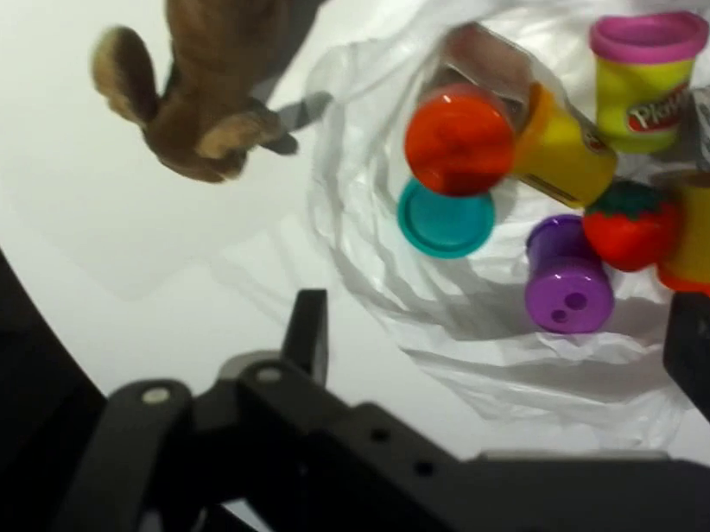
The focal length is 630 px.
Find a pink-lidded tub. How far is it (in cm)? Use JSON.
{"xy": [644, 88], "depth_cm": 28.6}
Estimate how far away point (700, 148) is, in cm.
30.0
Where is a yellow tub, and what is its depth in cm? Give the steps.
Pixel: (567, 152)
Endpoints: (529, 185), (582, 123)
Size in the image = sqrt((582 - 529)**2 + (185 - 123)**2) = 82 px
True size ~ 4.0 cm
Depth = focal length * true size / size in the image = 630 * 4.0 / 82 = 30.7 cm
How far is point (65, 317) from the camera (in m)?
0.516
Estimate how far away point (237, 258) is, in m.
0.447
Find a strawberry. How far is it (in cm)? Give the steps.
Pixel: (631, 230)
Endpoints: (618, 269), (643, 184)
Size in the image = sqrt((643 - 618)**2 + (269 - 184)**2) = 89 px
True size ~ 4.6 cm
Depth = focal length * true size / size in the image = 630 * 4.6 / 89 = 32.6 cm
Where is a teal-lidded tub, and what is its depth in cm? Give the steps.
Pixel: (447, 218)
Endpoints: (396, 212), (491, 231)
Size in the image = sqrt((491 - 396)**2 + (231 - 212)**2) = 97 px
True size ~ 5.1 cm
Depth = focal length * true size / size in the image = 630 * 5.1 / 97 = 33.1 cm
